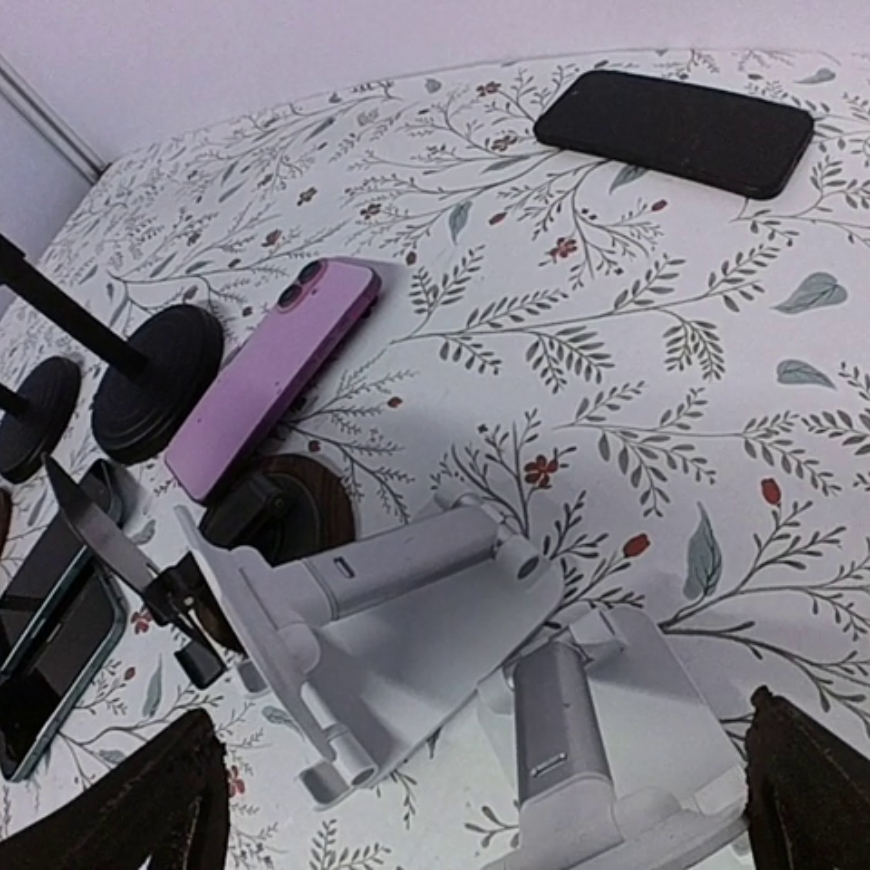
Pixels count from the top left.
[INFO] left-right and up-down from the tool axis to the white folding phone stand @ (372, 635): Left: 1.5 in; down: 2.9 in
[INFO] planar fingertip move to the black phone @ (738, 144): Right: 5.0 in; up: 4.0 in
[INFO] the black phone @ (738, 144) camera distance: 10.3 in
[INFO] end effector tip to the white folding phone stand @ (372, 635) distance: 5.2 in
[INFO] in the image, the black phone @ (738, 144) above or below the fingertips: Above
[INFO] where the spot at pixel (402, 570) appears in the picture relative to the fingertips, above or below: Above
